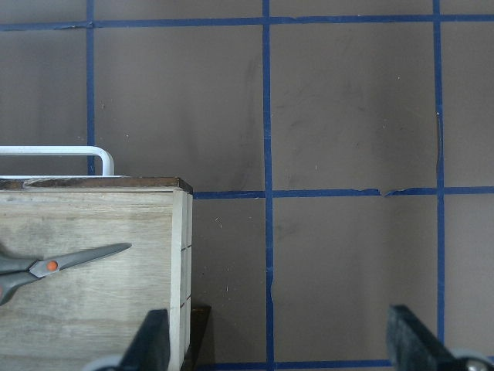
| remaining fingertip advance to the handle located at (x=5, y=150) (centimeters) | 19.5 |
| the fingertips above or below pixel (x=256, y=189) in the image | below |
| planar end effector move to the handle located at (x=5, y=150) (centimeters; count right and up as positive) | (-25.1, 7.3) |
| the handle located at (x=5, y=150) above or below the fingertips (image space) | above |
